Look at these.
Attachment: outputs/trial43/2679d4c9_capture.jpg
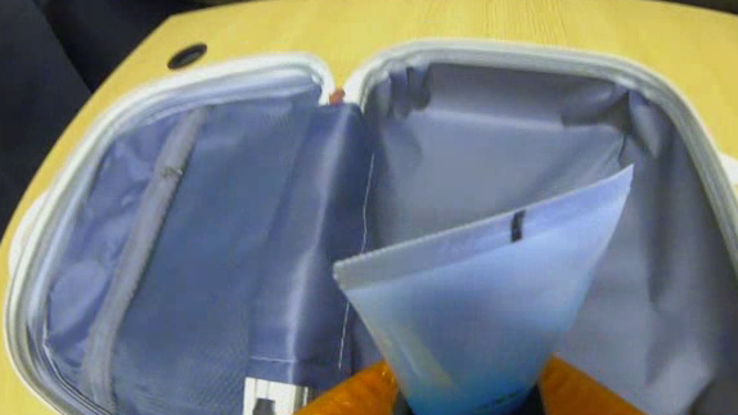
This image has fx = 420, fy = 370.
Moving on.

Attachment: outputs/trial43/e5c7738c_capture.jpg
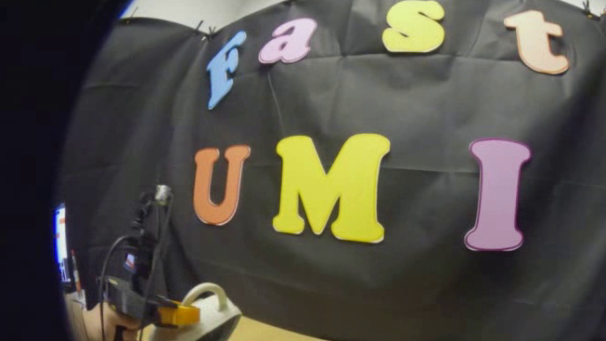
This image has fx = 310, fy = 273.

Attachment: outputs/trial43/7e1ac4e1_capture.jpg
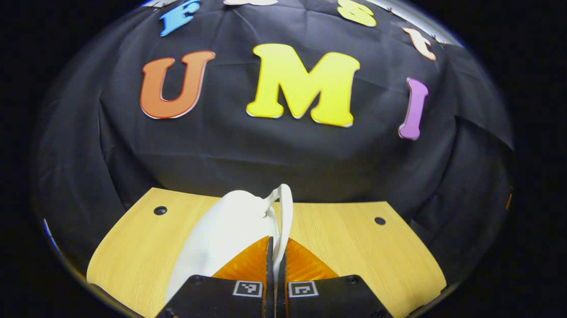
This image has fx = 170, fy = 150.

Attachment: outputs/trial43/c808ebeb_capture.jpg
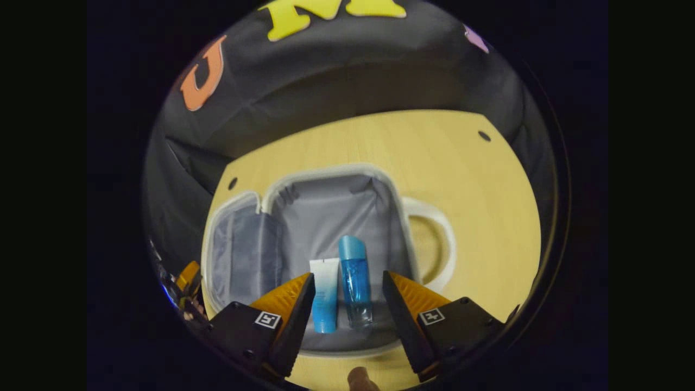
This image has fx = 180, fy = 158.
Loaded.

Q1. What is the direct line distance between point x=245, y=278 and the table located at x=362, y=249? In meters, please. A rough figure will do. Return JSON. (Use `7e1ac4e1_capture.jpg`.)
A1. {"value_m": 0.49}

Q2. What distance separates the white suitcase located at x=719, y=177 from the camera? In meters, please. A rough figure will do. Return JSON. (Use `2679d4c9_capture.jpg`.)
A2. {"value_m": 0.15}

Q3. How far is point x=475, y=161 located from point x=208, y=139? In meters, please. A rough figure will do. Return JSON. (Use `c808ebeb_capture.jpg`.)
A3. {"value_m": 0.83}

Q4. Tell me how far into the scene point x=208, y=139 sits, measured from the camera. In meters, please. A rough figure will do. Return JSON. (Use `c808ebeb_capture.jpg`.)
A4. {"value_m": 0.46}

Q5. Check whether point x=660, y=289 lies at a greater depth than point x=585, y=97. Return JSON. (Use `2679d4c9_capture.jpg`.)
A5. {"value": false}

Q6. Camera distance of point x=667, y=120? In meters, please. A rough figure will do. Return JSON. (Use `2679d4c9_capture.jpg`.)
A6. {"value_m": 0.19}

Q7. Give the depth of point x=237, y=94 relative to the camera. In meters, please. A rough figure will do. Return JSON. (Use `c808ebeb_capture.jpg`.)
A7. {"value_m": 0.36}

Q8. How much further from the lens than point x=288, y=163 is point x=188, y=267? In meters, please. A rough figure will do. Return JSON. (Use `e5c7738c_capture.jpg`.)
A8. {"value_m": 0.16}

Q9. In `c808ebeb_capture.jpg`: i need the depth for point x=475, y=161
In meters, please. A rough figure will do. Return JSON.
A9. {"value_m": 0.31}

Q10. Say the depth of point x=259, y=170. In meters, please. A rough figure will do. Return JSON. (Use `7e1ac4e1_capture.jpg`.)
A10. {"value_m": 0.51}

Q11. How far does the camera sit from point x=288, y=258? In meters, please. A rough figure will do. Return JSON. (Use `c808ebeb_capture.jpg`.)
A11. {"value_m": 0.28}

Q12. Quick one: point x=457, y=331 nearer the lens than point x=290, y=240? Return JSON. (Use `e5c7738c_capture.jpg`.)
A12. {"value": true}

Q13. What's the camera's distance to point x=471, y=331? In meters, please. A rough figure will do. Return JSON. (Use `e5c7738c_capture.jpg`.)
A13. {"value_m": 0.60}

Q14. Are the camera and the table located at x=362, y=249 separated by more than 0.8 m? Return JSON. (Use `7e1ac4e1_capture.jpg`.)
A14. {"value": false}

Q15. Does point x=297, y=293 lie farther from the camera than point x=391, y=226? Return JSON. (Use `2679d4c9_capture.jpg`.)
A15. {"value": false}

